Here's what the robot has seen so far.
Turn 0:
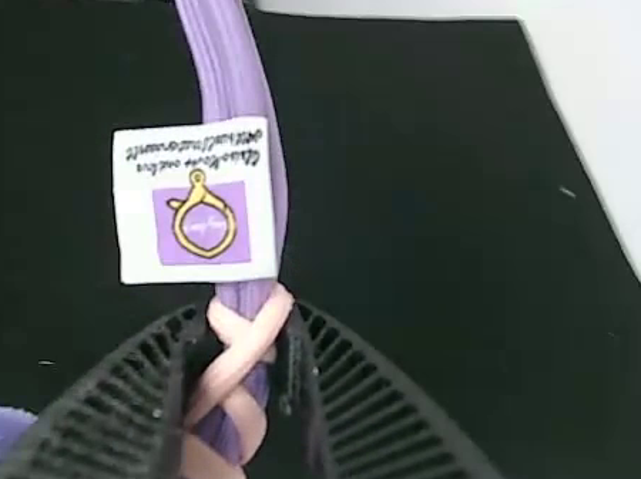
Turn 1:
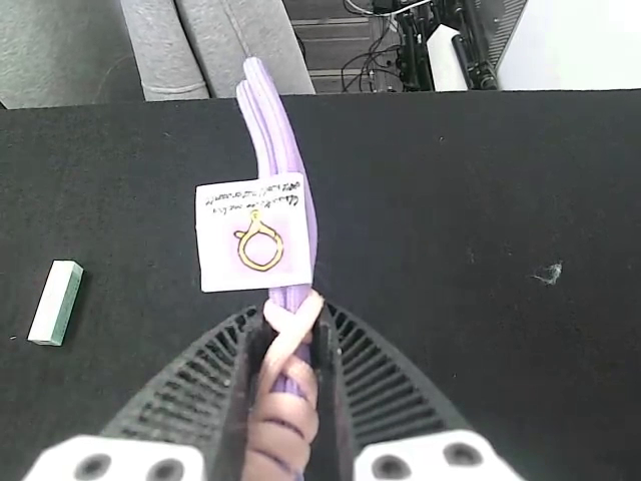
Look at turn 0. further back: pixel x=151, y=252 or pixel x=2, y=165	pixel x=2, y=165
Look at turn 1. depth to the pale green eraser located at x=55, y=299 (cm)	33
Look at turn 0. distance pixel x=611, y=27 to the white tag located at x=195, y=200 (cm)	48
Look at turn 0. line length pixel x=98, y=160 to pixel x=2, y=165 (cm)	6
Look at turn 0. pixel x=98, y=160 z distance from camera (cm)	42
